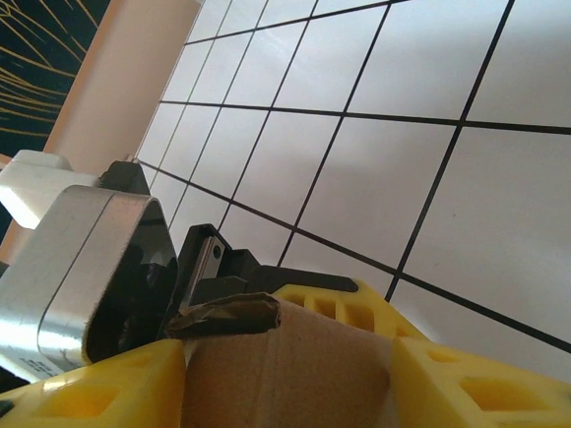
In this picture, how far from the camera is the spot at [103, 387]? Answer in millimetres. About 70 mm from the camera.
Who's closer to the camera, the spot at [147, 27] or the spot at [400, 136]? It looks like the spot at [400, 136] is nearer.
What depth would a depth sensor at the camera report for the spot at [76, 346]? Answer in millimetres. That's 81 mm.
